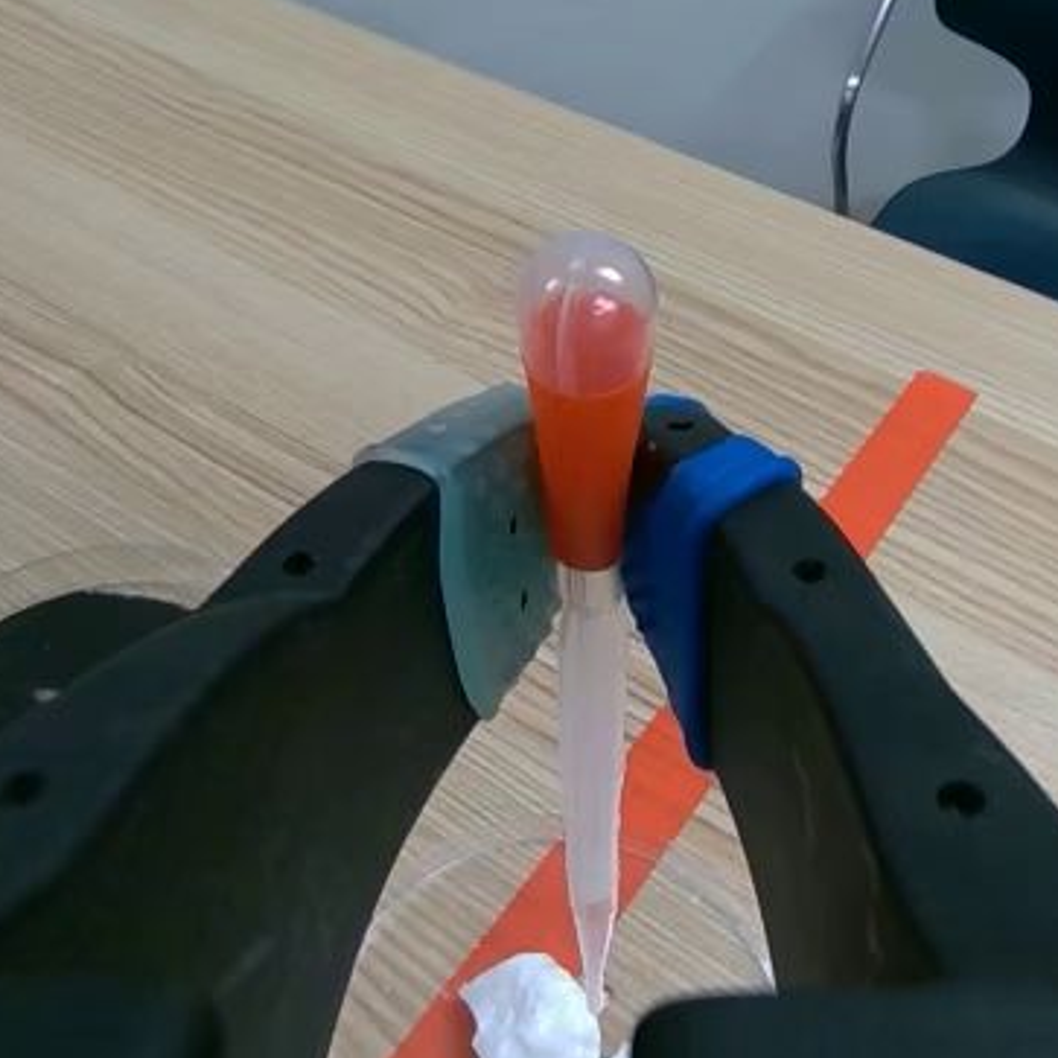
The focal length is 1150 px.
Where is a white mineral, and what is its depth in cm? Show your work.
Position in the image: (526, 1036)
Edge pixels: (473, 1048), (595, 1023)
Span in the image = √((595 − 473)² + (1048 − 1023)²) = 125 px
Actual span ≈ 2.2 cm
Distance = focal length × actual span ÷ span in the image = 1150 × 2.2 ÷ 125 = 20.2 cm
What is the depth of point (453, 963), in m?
0.219
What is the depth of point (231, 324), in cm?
34.9
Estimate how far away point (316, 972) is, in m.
0.082
